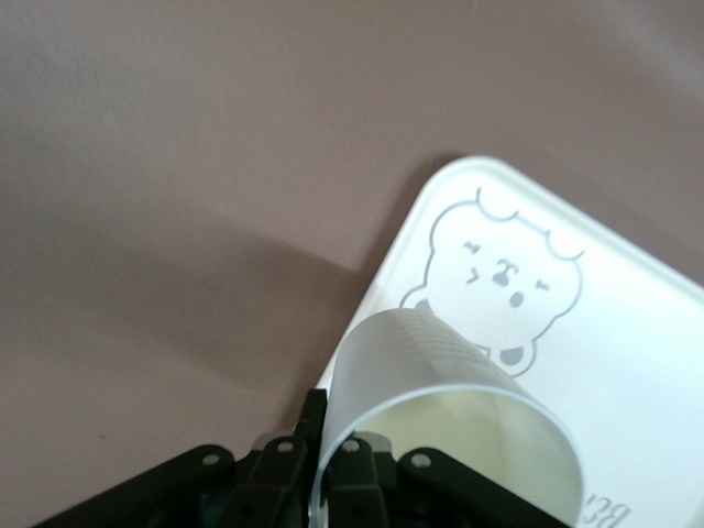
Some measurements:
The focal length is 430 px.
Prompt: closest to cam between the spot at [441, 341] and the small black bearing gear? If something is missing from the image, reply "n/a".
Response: n/a

Prompt: Where along the depth axis is the tray seen at [616, 364], counting from the camera? If something is missing from the image, reply "n/a".
Response: 10.5 inches

Prompt: Would you say the cup seen at [440, 422] lies more than 3 inches from where the camera is? If something is missing from the image, reply "n/a".
Response: Yes

Prompt: Depth estimate for the spot at [360, 363], please.
Response: 5.8 inches

